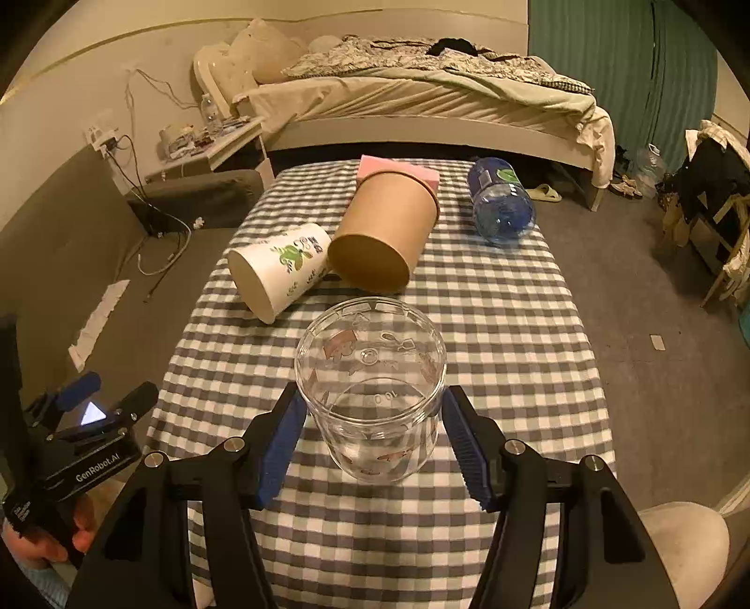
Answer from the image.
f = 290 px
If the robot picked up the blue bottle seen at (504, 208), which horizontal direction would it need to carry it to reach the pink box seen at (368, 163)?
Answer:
left
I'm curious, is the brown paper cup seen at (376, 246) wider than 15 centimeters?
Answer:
nope
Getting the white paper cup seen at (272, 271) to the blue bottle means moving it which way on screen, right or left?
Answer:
right
